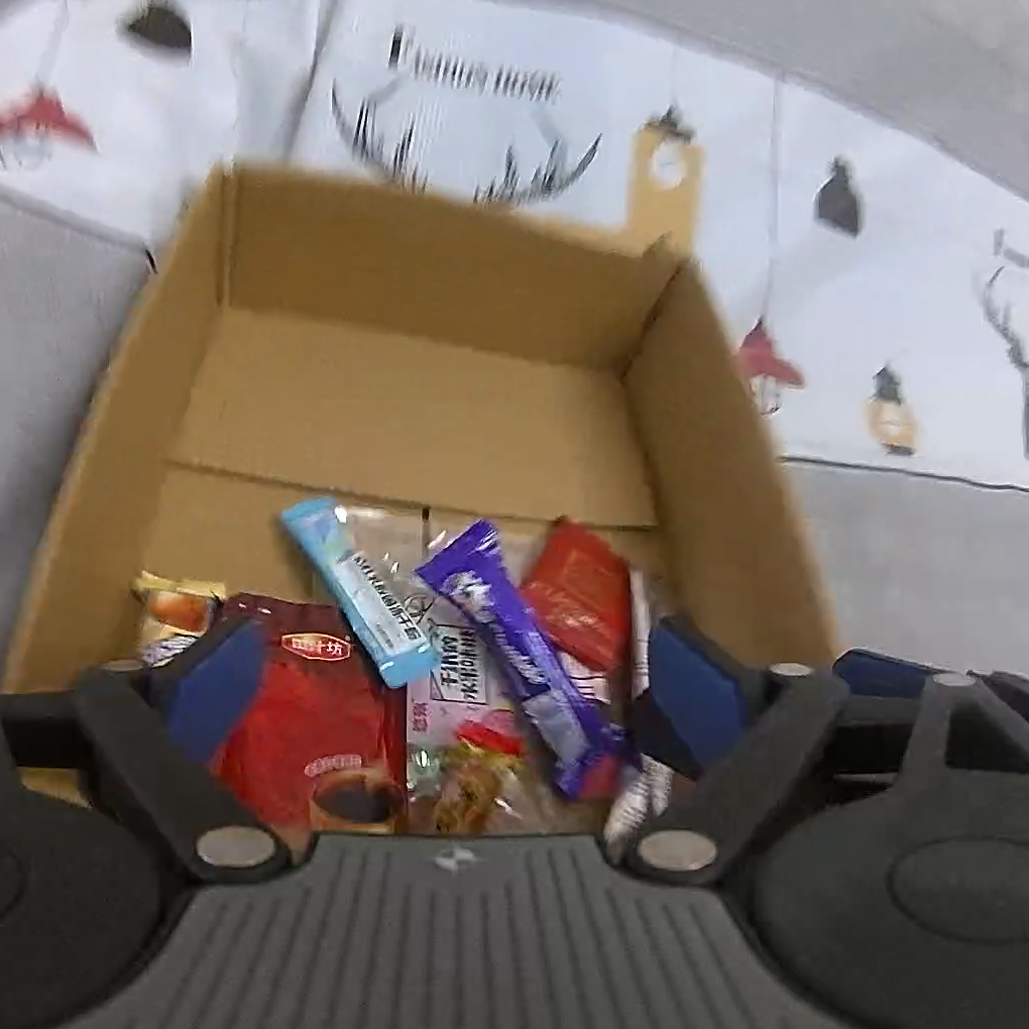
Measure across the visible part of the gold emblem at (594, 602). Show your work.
True size ≈ 5.8 cm
Endpoints: (532, 563), (632, 626)
Size in pixels = √((632 − 532)² + (626 − 563)²) = 118 px
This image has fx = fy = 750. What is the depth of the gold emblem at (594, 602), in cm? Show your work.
Distance from the camera = focal length × true size ÷ size in pixels = 750 × 5.8 ÷ 118 = 36.9 cm
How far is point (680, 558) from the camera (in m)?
0.385
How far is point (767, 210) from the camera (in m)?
0.538
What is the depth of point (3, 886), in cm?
4.7
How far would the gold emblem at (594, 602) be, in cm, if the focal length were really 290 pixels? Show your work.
Distance from the camera = focal length × true size ÷ size in pixels = 290 × 5.8 ÷ 118 = 14.3 cm
